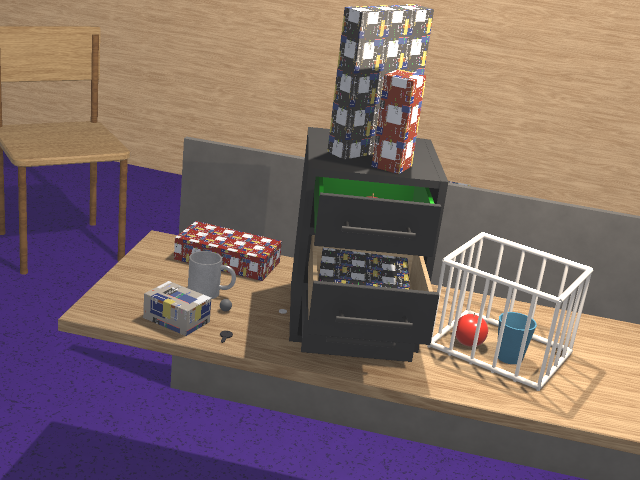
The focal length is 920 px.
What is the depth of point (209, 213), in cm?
263.2
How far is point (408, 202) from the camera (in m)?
1.737
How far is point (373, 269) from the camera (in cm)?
185.3
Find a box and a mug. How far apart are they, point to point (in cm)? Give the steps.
Box: at (177, 308), depth ≈ 191.5 cm
Mug: at (207, 273), depth ≈ 205.8 cm
Gap across the image ≈ 8.1 cm
Depth gap = 205.8 − 191.5 = 14.3 cm
Straight-line distance = √(gap across the image² + depth gap²) = √(8.1² + 14.3²) = 16.4 cm
